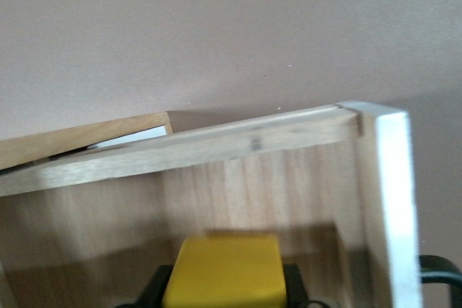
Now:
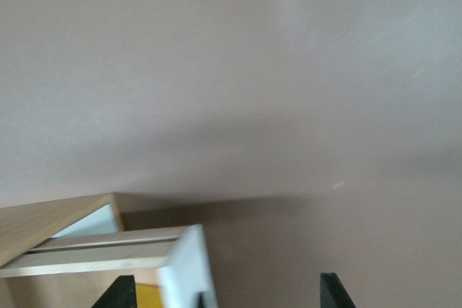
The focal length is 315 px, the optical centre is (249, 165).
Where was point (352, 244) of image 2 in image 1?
out of view
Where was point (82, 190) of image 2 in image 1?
[118, 112]
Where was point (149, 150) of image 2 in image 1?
[229, 36]
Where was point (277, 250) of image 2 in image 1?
[430, 188]
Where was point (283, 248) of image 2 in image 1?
[440, 184]
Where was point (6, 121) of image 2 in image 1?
[2, 8]
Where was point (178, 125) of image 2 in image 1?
out of view
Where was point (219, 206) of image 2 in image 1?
hidden
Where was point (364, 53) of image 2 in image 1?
out of view
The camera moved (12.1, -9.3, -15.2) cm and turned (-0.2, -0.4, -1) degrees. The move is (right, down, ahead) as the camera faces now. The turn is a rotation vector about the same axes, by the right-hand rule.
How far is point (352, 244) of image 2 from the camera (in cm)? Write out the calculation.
In image 1: out of view, so can't triangulate
Depth ≈ 39.9 cm
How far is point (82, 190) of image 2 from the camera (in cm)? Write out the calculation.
In image 1: (118, 112)
Lens distortion: small
With the camera's turn undone = (118, 112) rotated by (0.2, 0.4, 1) degrees = (121, 109)
Disparity in y = 109 - 190 = -81 px
Pixels from centre = 109 - 165 = -56 px
Depth = (focal length × move down - pixels from centre × move ahead) / disparity = (315 × (-9.3) - (-56) × (-15.2)) / (-81) = (-2929.5 - 851.2) / (-81) = -3780.7 / (-81) = 46.7 cm
